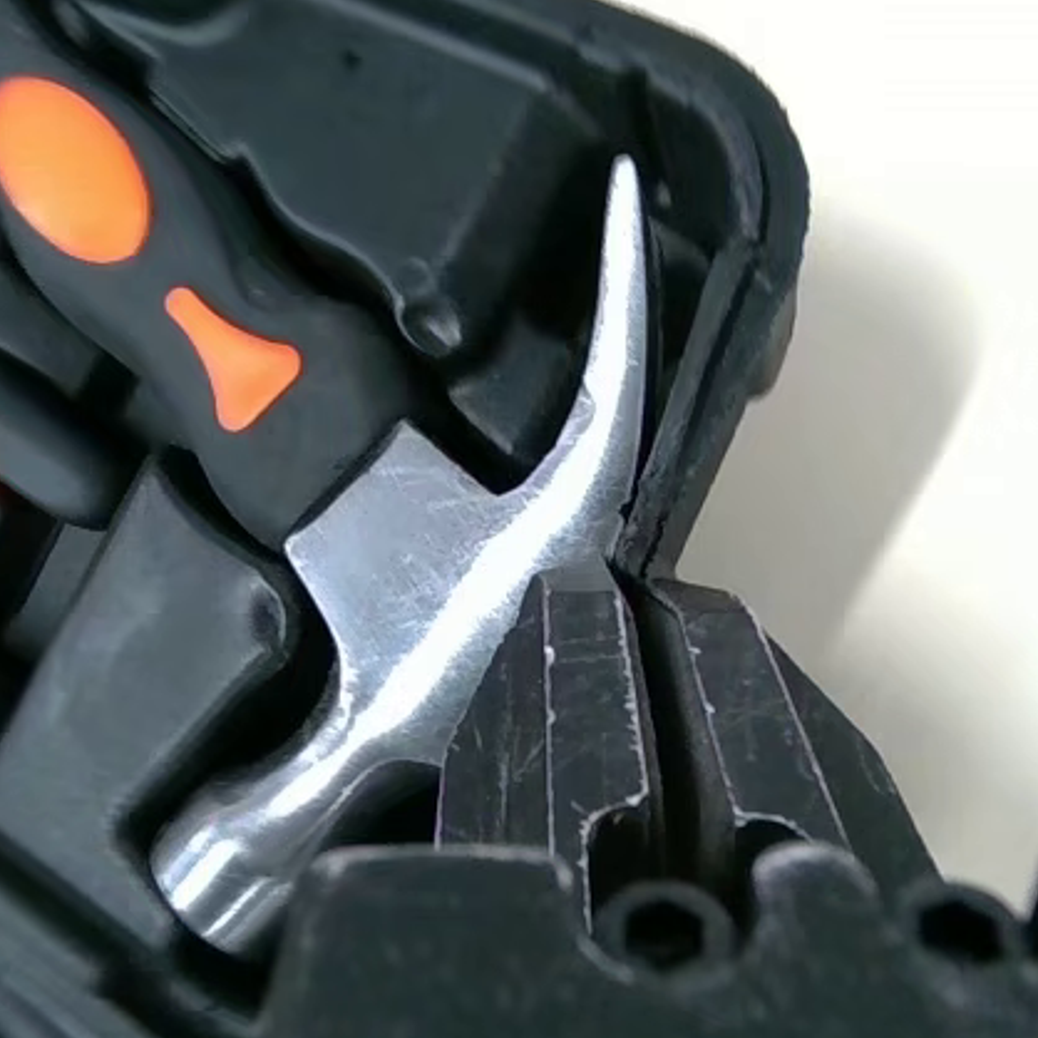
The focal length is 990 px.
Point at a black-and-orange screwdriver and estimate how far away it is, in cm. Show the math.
Position in the image: (281, 381)
Endpoints: (61, 310), (206, 164)
Apparent size = sqrt((206 - 61)**2 + (310 - 164)**2) = 206 px
True size ~ 2.9 cm
Depth = focal length * true size / apparent size = 990 * 2.9 / 206 = 13.9 cm
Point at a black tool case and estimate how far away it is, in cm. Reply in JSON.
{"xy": [661, 934], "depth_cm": 6.4}
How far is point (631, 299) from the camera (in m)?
0.119
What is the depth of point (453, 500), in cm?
12.1
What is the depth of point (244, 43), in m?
0.142
